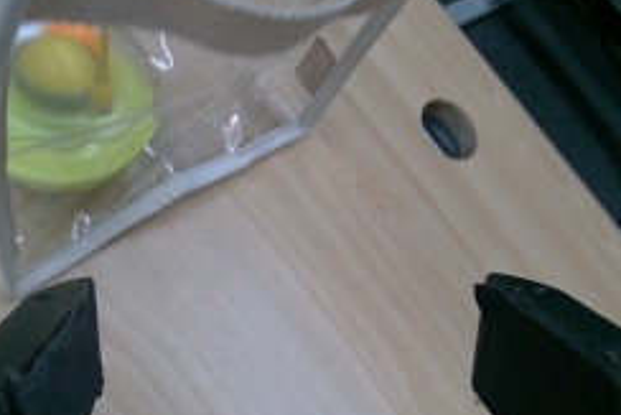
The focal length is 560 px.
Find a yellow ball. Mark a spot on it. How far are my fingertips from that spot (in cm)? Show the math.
Where the fingertips would meet: at (287, 301), depth ≈ 11.2 cm
Yellow ball: at (54, 59), depth ≈ 23.7 cm
Forward = object depth - fingertip depth = 23.7 - 11.2 = 12.5 cm
Right of the fingertips ≈ -9.0 cm
Down from the fingertips ≈ -9.7 cm
Distance = √(forward² + right² + down²) = √(12.5² + (-9.0)² + (-9.7)²) = 18.2 cm
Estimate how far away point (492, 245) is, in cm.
37.5
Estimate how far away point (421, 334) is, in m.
0.33
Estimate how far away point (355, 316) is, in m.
0.32
